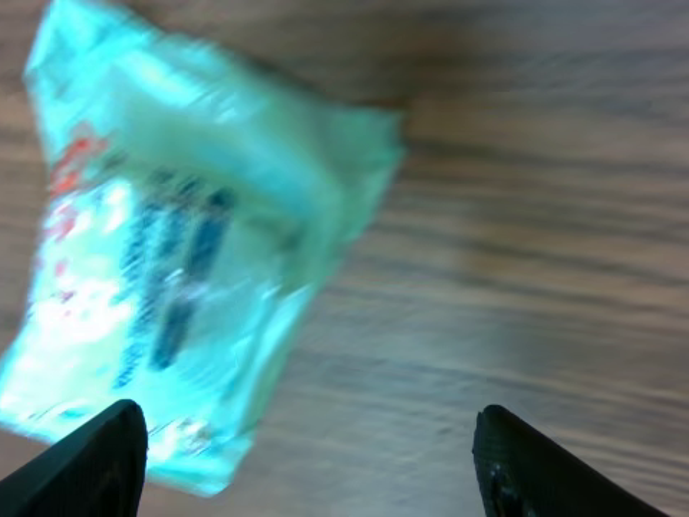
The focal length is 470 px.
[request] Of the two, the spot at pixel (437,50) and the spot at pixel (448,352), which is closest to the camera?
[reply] spot at pixel (437,50)
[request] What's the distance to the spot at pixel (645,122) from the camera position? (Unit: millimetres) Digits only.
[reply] 100
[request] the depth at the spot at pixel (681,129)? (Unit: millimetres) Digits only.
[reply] 100
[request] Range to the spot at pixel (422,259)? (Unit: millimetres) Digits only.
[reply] 120
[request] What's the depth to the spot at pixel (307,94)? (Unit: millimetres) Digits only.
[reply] 107
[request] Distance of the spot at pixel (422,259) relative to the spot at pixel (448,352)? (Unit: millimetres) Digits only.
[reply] 29
